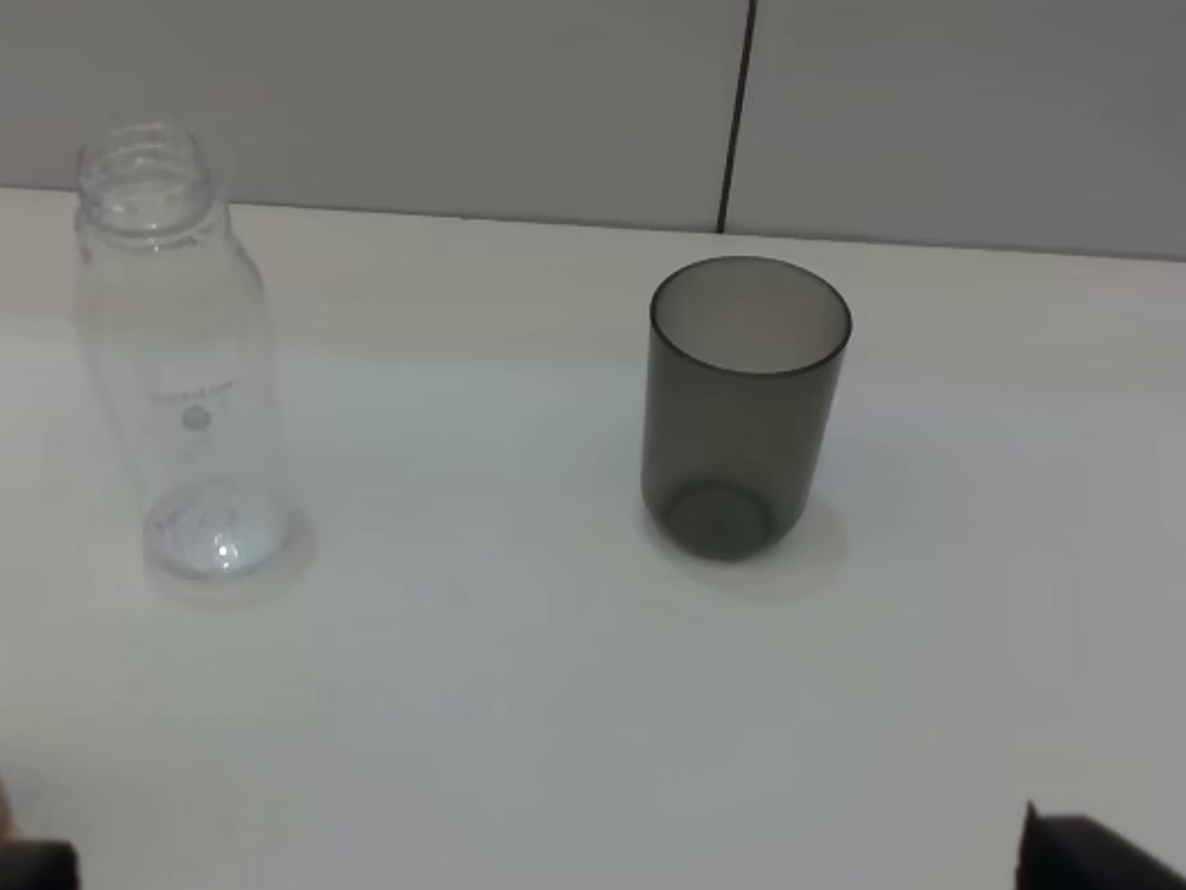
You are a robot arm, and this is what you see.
Someone behind the camera has a finger on the grey cup. Should I tell them to slide it left or right to reach the bottle near (186,363)?
left
Is it accurate to tell a viewer of this photo that the bottle near (186,363) sits on the left side of the grey cup?
yes
